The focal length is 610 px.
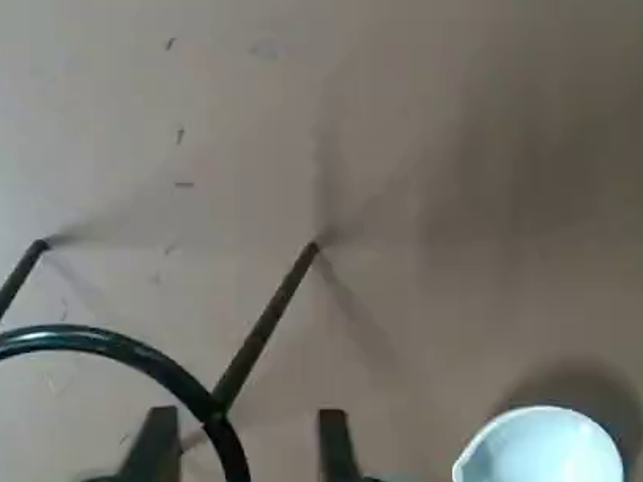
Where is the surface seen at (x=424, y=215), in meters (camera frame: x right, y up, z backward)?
(0.041, 0.011, -0.250)

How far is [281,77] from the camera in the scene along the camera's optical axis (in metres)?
0.235

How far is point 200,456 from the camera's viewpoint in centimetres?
27.0

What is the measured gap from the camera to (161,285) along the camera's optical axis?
0.252 metres

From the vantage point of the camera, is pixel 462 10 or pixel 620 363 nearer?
pixel 462 10

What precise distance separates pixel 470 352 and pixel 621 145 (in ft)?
0.338

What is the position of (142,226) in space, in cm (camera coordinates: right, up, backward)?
(-7.3, 0.6, -24.6)

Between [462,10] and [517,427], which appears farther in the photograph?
[517,427]

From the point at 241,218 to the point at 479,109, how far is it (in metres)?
0.103

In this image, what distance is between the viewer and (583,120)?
244 millimetres

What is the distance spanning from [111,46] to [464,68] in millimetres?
137

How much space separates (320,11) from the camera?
23.0cm

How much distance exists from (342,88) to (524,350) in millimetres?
134

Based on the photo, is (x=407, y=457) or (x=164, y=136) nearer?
(x=164, y=136)

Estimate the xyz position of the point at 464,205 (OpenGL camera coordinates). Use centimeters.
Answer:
(5.7, 1.4, -24.9)

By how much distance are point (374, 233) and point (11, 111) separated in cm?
15.4

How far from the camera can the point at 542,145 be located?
0.245 m

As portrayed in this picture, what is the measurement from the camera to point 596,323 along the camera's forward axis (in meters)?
0.263

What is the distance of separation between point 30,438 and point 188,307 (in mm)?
95

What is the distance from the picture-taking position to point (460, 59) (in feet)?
0.775

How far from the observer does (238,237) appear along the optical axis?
249 millimetres
